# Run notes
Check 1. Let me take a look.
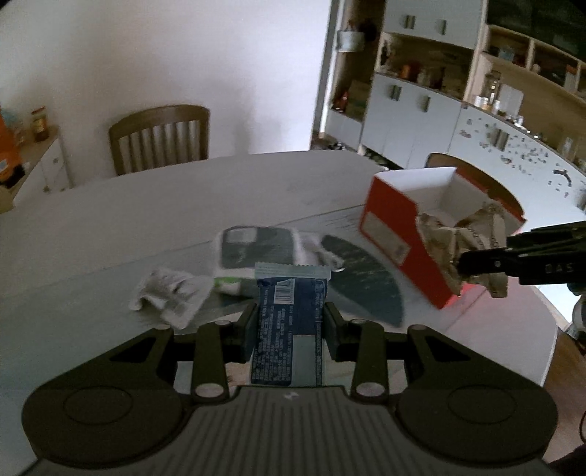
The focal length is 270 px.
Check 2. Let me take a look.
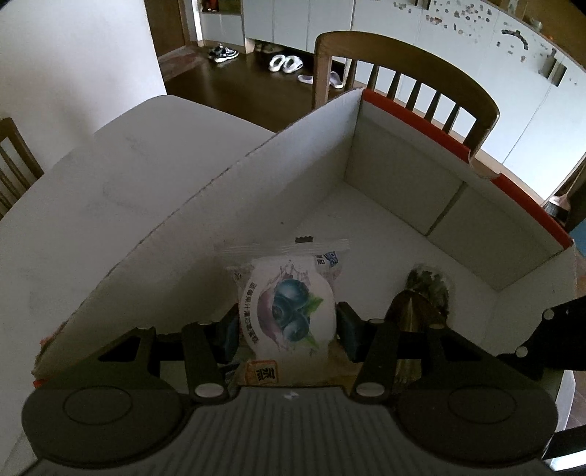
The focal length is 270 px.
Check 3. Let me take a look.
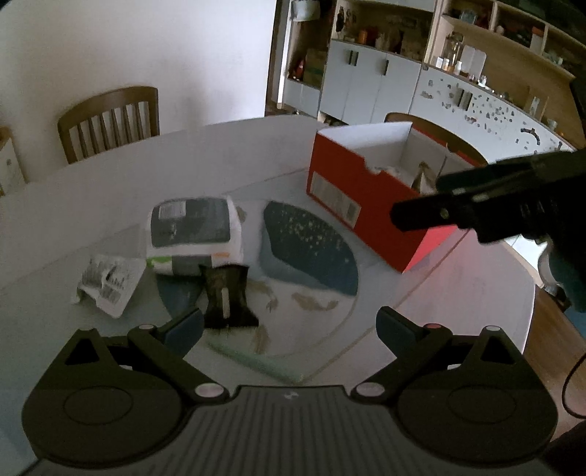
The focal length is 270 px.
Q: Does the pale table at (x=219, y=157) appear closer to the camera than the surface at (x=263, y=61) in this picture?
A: Yep.
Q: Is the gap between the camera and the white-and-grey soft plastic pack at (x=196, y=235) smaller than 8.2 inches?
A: Nope.
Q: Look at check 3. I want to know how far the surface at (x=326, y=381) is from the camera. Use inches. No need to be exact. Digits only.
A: 9
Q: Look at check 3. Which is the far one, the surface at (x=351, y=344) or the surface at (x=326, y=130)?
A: surface at (x=326, y=130)
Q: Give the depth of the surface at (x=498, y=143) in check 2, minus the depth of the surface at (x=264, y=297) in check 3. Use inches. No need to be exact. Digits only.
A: 36
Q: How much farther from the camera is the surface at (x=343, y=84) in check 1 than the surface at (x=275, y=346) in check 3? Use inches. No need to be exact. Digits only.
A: 95
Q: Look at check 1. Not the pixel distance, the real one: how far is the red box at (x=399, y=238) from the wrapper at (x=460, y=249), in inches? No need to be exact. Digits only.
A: 8
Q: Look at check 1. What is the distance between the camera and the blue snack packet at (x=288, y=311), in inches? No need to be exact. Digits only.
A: 6
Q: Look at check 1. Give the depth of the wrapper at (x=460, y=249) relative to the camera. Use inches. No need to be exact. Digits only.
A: 8
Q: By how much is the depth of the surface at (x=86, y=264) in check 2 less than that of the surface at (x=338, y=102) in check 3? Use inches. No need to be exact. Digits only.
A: 82
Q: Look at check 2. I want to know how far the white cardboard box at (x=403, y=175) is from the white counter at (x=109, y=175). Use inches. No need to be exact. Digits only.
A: 13
